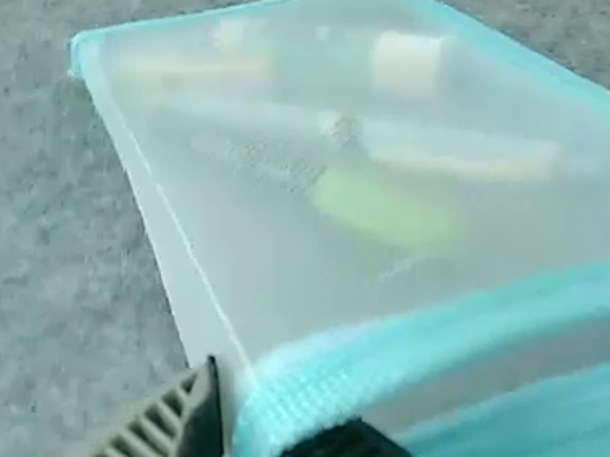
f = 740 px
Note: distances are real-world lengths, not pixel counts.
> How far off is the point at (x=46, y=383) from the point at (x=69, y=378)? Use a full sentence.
The point at (x=69, y=378) and the point at (x=46, y=383) sit about 0.8 cm from each other.
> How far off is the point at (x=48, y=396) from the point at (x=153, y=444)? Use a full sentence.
The point at (x=153, y=444) and the point at (x=48, y=396) sit about 16.5 cm from each other.
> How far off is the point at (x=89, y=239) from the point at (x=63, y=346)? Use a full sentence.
The point at (x=63, y=346) and the point at (x=89, y=239) sit about 4.6 cm from each other.
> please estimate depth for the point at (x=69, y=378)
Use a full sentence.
In camera coordinates, the point at (x=69, y=378) has a depth of 25.9 cm.
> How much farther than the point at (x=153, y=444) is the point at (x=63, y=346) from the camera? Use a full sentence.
The point at (x=63, y=346) is more remote from the camera than the point at (x=153, y=444) by 16.2 cm.
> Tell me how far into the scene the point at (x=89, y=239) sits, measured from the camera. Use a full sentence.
In camera coordinates, the point at (x=89, y=239) has a depth of 29.3 cm.
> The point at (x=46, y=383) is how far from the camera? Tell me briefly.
The depth at the point at (x=46, y=383) is 25.8 cm.
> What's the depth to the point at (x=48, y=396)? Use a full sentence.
The point at (x=48, y=396) appears at a camera distance of 25.5 cm.
